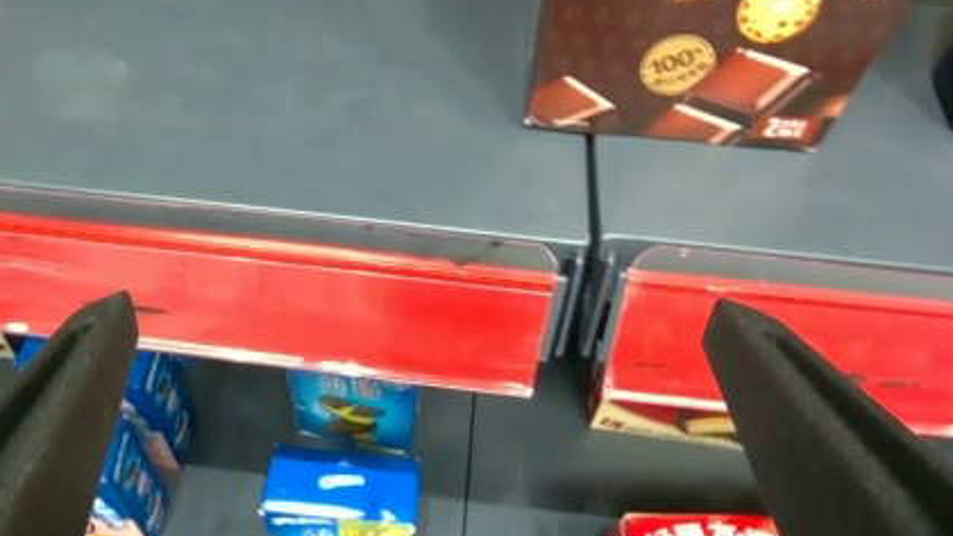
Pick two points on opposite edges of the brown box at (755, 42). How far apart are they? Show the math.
Real size ~ 9.1 cm
Endpoints: (536, 42), (883, 42)
Apparent size = 883 - 536 = 347 px
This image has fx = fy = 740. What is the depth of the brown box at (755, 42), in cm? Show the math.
Distance = focal length * real size / apparent size = 740 * 9.1 / 347 = 19.4 cm
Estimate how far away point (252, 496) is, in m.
0.59
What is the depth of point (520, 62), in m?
0.26
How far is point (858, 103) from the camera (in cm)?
24.2
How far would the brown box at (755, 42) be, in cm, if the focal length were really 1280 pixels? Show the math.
Distance = focal length * real size / apparent size = 1280 * 9.1 / 347 = 33.6 cm
